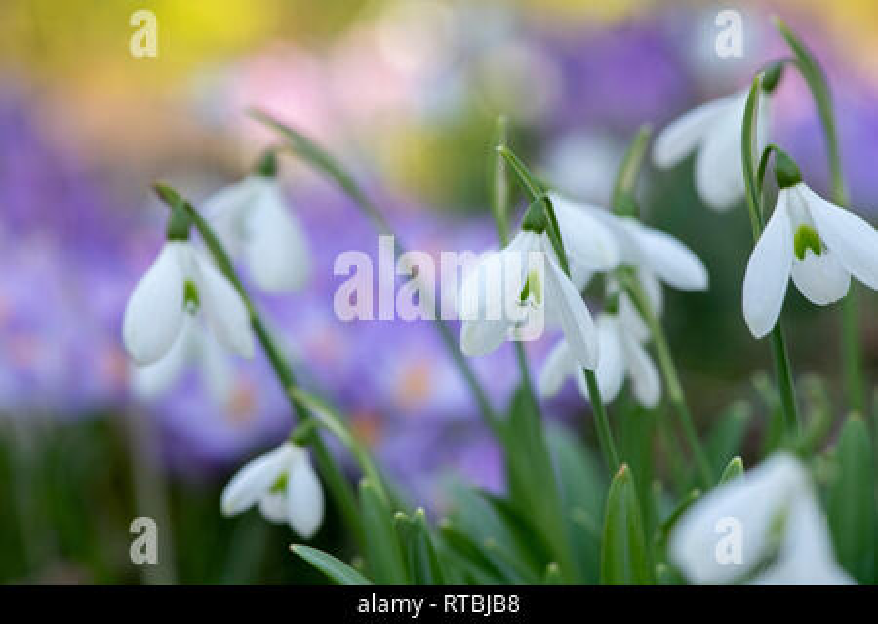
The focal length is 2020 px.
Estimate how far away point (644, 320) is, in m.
0.386
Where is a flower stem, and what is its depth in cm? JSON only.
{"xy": [838, 197], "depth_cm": 40.0}
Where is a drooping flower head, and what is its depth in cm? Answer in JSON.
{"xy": [262, 229], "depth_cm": 39.7}
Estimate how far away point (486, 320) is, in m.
0.321
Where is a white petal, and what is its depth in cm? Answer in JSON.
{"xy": [769, 272], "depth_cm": 31.3}
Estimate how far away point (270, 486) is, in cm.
37.7
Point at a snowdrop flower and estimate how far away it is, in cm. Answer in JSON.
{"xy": [758, 531], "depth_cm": 26.4}
